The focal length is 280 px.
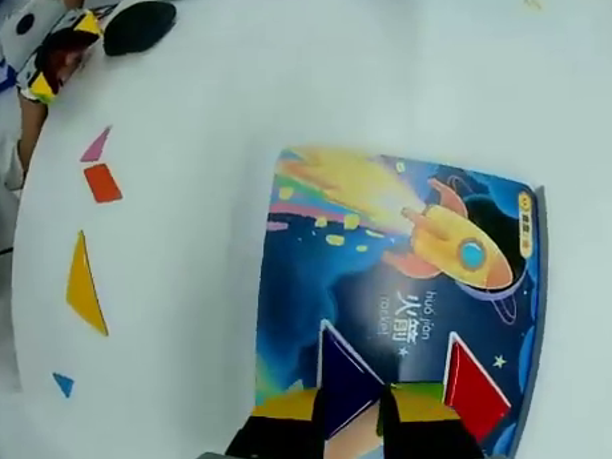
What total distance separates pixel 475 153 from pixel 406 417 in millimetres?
161

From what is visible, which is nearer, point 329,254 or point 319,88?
point 329,254

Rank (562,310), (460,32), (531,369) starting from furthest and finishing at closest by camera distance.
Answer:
(460,32) > (562,310) > (531,369)

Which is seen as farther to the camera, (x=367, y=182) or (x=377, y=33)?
(x=377, y=33)

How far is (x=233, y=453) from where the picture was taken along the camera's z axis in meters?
0.06

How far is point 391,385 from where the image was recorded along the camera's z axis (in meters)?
0.12

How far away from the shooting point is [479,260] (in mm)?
123

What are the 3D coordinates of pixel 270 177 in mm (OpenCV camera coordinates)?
(-21, -31, 164)

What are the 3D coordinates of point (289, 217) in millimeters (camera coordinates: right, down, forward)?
(-8, -6, 137)

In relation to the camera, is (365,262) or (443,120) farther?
(443,120)

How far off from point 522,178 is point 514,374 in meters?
0.13

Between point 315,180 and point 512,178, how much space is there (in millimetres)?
134

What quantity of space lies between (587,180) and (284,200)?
0.808ft

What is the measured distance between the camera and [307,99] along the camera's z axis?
171 millimetres

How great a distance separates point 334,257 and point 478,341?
0.284 feet

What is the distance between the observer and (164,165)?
0.17m

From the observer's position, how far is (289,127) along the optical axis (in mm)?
168

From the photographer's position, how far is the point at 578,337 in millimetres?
127

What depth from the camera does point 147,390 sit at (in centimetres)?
15.2

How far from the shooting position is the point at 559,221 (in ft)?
0.47

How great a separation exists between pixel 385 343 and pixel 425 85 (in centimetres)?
17.0

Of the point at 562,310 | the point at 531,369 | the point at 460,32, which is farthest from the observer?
the point at 460,32

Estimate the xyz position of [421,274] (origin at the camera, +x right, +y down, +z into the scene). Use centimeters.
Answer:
(5.5, 2.1, 12.5)
